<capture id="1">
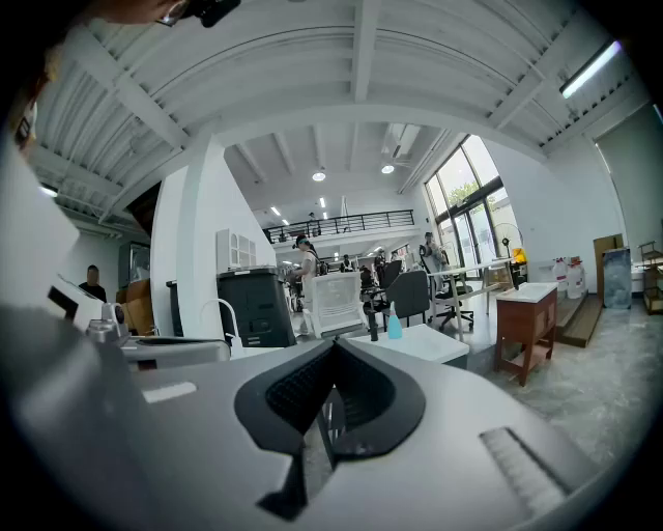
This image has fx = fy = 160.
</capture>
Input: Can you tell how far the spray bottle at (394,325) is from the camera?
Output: 2.6 feet
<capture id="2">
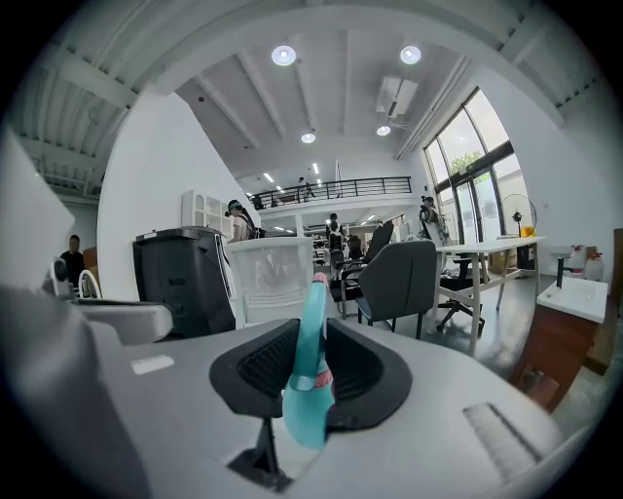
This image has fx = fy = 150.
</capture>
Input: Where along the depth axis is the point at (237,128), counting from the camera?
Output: 13.5 feet
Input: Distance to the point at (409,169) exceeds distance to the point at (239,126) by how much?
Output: 2.3 feet
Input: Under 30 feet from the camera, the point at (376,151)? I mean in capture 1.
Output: yes
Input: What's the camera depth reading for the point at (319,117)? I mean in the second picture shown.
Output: 13.7 feet
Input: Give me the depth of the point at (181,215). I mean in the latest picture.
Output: 5.8 feet
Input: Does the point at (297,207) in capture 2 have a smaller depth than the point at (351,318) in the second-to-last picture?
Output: no
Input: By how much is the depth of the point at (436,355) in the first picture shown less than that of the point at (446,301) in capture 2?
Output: 2.2 feet
